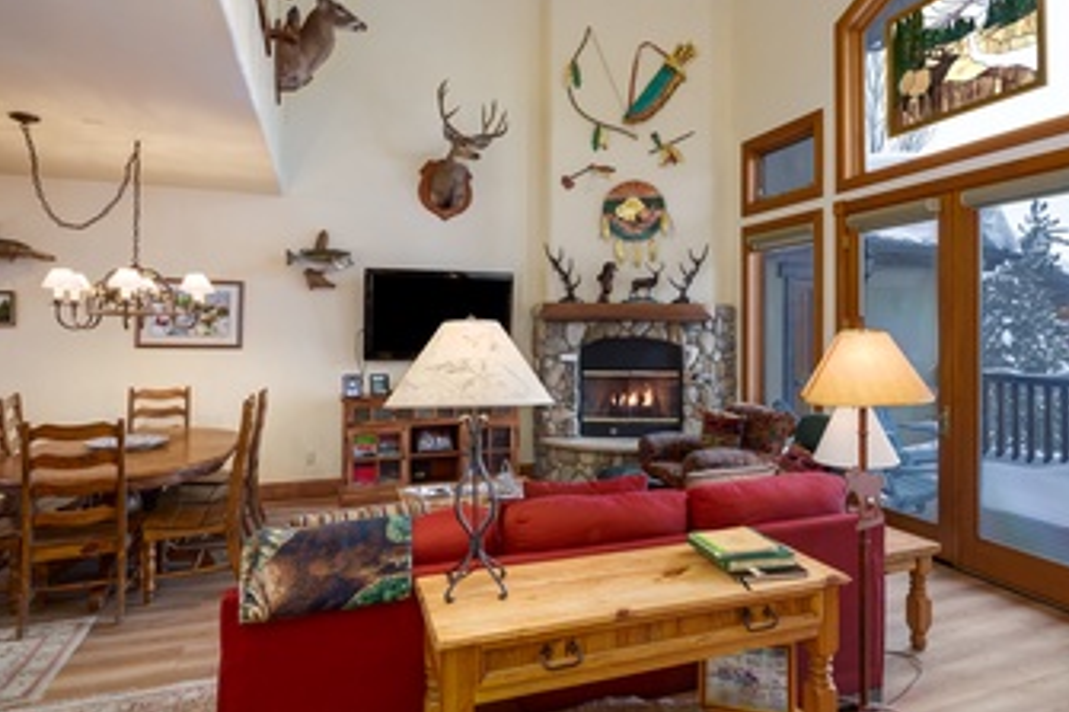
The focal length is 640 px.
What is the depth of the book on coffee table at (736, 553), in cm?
193.9
